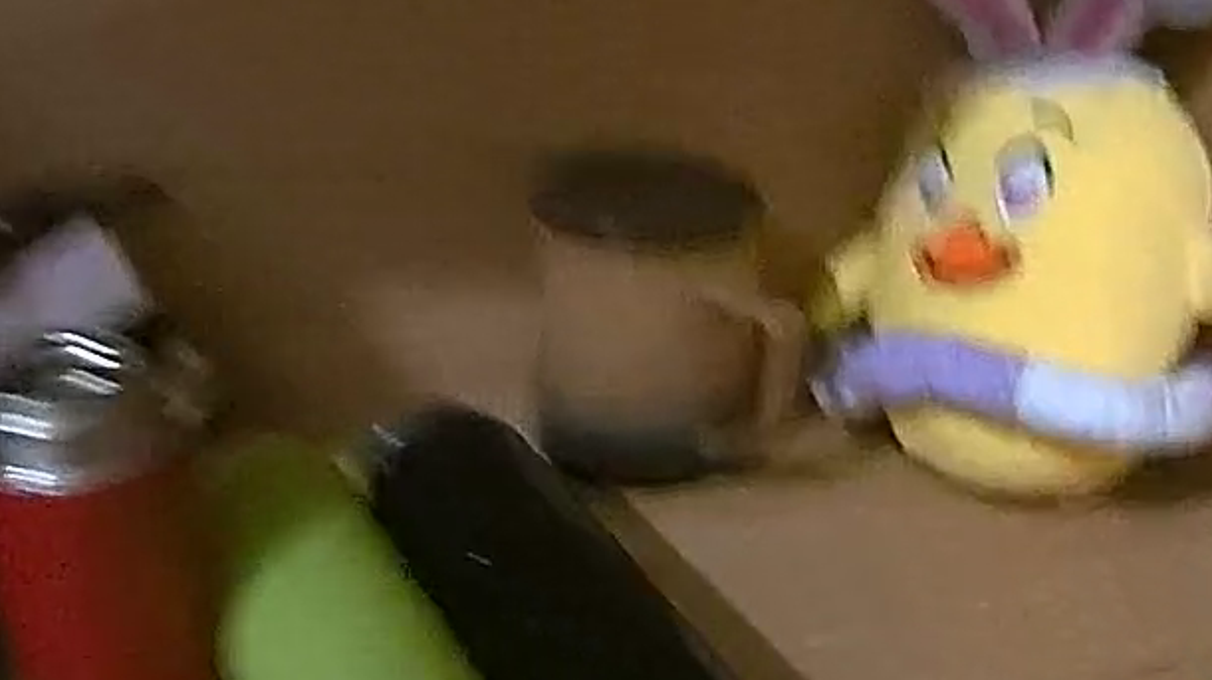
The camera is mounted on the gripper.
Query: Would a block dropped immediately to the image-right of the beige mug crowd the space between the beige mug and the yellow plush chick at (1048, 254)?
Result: yes
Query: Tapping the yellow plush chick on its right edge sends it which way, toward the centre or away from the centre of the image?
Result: toward the centre
